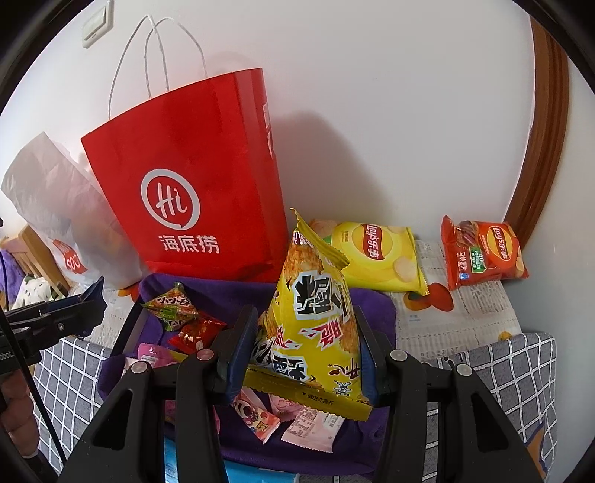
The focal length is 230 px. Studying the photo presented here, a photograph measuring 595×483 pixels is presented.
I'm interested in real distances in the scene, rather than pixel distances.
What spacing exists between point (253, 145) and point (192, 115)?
6.3cm

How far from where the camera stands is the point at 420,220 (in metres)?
0.370

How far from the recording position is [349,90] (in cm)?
24.7

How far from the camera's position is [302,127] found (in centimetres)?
28.8

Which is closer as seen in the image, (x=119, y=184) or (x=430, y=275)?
(x=119, y=184)

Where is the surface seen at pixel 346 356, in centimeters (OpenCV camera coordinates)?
(1.7, 4.0, 8.1)

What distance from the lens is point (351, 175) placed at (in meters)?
0.331

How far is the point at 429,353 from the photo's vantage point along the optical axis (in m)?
0.229

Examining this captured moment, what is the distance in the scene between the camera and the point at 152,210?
0.235m

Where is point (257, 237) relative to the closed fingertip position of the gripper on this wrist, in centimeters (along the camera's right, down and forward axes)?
(-5.0, -5.4, 11.9)

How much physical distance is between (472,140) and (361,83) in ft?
0.666

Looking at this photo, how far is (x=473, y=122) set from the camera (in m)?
0.242

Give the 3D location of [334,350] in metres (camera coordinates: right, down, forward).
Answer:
(0.012, 0.036, 0.079)

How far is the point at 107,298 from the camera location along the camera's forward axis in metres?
0.313

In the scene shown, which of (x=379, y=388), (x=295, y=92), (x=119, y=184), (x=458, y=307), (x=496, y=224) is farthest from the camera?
(x=496, y=224)

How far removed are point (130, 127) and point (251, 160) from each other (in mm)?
139

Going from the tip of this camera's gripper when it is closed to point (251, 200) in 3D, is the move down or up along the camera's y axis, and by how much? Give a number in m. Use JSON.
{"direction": "up", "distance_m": 0.087}

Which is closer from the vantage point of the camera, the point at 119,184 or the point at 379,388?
the point at 379,388

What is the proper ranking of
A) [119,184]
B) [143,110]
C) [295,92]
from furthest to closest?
[295,92] > [119,184] > [143,110]

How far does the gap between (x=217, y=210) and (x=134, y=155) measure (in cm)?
11.7

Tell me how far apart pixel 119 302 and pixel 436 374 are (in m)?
0.446

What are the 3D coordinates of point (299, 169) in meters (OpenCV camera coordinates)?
(-0.004, -0.125, 0.330)

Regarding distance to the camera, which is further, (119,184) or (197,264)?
(197,264)

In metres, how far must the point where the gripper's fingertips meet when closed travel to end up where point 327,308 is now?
0.052

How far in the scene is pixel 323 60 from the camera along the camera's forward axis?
219 mm

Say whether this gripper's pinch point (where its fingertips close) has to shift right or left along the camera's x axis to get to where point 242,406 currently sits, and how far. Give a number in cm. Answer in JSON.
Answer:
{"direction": "left", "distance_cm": 6.0}

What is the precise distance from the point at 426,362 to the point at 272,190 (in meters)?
0.274
